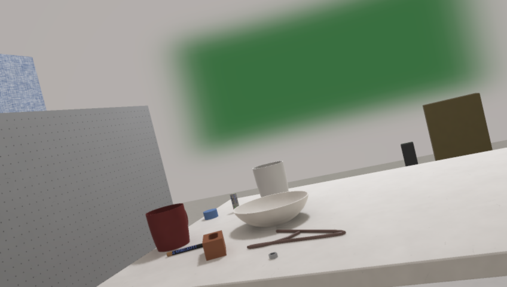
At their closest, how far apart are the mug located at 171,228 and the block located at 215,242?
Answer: about 100 millimetres
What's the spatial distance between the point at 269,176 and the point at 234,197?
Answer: about 120 millimetres
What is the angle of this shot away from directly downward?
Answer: about 88 degrees
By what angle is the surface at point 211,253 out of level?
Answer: about 90 degrees
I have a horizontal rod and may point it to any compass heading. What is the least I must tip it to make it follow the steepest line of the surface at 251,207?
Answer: about 57 degrees
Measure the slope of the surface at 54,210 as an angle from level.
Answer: about 90 degrees
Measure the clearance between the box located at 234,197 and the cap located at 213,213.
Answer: about 45 millimetres
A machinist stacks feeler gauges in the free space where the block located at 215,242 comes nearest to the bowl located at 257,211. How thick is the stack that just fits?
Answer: about 63 millimetres
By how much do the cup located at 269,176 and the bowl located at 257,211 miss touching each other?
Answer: about 96 millimetres
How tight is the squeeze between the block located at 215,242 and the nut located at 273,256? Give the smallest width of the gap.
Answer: about 107 millimetres
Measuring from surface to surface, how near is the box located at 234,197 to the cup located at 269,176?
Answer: about 61 millimetres
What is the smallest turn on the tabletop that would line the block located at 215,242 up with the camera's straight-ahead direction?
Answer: about 5 degrees
